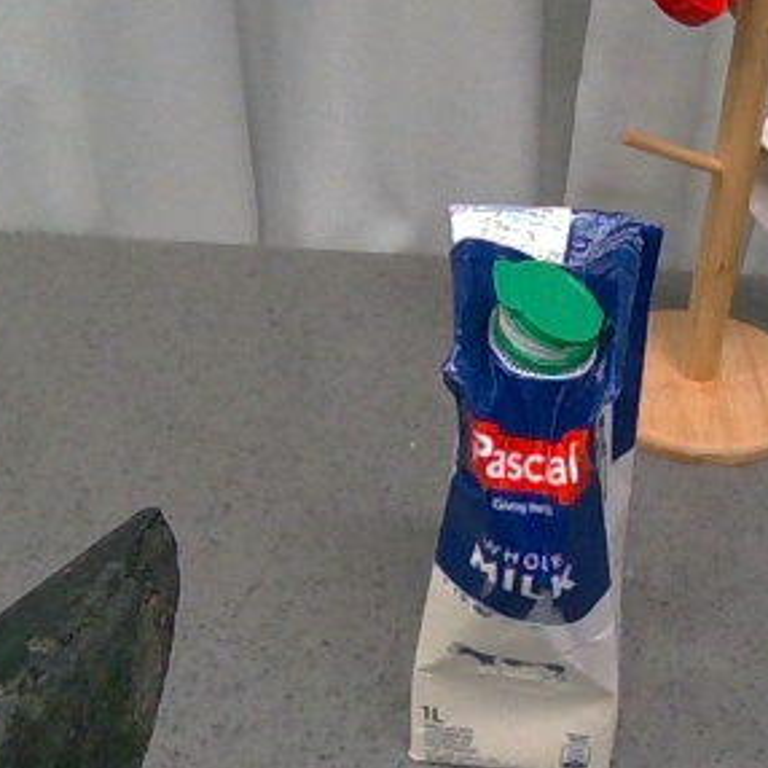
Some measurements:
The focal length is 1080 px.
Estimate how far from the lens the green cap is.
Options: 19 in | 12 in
12 in
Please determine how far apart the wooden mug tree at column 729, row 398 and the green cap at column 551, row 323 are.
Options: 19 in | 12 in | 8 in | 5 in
12 in
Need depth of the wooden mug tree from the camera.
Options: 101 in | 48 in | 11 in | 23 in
23 in
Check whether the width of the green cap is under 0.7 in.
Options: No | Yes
No
